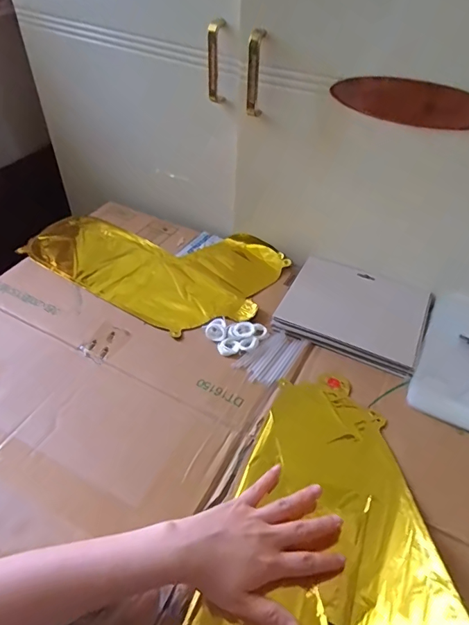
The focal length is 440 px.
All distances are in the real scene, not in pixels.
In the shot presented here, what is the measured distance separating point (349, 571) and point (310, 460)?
110 millimetres

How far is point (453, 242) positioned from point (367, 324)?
0.569 feet

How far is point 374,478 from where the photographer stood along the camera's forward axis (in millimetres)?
471

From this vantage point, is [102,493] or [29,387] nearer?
[102,493]

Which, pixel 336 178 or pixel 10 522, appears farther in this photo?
pixel 336 178

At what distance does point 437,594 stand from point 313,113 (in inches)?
22.93

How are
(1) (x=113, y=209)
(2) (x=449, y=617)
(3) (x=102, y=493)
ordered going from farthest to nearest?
1. (1) (x=113, y=209)
2. (3) (x=102, y=493)
3. (2) (x=449, y=617)

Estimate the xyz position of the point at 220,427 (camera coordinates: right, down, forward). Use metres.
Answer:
(-0.016, 0.133, 0.511)

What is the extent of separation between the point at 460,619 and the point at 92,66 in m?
1.114

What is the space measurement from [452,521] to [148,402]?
0.351 metres

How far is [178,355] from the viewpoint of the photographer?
58.9 cm

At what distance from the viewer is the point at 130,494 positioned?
0.457 meters

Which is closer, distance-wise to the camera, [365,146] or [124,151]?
[365,146]

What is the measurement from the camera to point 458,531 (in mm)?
442

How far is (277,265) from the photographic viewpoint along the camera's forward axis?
71.4cm

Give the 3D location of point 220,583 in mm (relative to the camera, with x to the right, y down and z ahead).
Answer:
(-12, 224, 365)

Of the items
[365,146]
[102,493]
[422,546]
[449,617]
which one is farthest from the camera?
[365,146]

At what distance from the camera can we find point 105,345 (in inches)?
23.27

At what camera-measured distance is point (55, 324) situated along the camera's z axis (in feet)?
2.026

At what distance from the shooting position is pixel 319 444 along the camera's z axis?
1.636ft

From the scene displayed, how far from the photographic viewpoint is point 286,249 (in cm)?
74.6

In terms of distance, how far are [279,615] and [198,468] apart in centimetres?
15.9

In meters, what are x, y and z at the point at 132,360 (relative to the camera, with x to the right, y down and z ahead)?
(-0.134, 0.063, 0.578)
